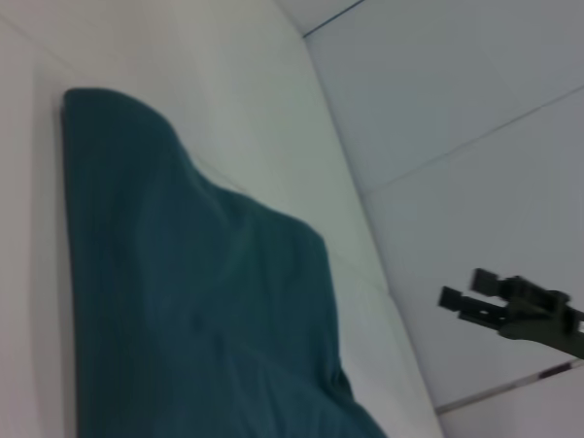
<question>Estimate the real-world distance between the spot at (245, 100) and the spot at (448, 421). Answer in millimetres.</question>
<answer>About 551 mm.</answer>
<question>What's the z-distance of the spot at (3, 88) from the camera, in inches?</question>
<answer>12.8 in or so.</answer>
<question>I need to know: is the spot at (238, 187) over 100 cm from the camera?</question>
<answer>Nope</answer>
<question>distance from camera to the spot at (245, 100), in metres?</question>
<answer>Around 0.699 m.</answer>
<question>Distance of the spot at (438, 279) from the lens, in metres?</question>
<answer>The camera is 0.943 m from the spot at (438, 279).</answer>
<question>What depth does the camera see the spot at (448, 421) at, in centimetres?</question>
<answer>Roughly 87.7 cm from the viewpoint.</answer>
